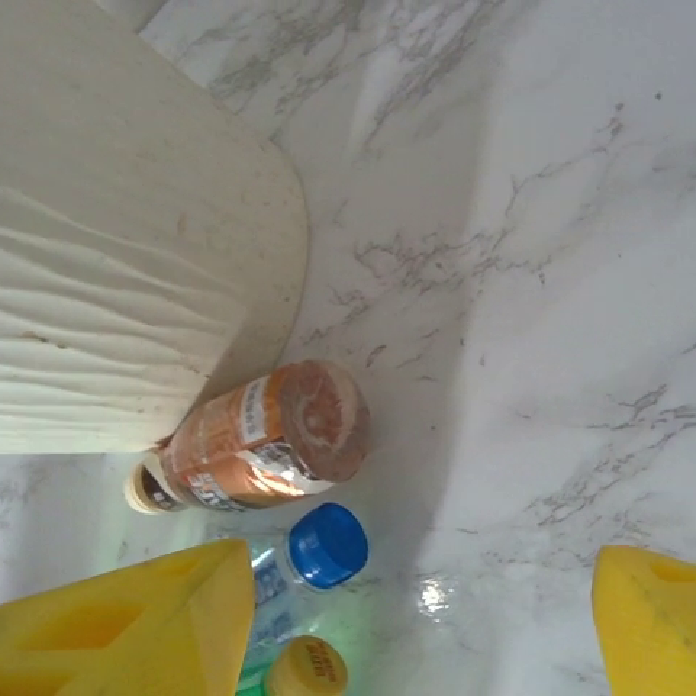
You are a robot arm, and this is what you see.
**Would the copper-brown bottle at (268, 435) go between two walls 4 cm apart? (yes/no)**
no

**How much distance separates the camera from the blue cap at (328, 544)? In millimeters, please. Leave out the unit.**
233

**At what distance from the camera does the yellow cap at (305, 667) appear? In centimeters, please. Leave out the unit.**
22.5

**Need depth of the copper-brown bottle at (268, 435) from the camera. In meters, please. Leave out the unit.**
0.227

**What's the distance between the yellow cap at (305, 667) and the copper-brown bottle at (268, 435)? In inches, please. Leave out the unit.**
3.7

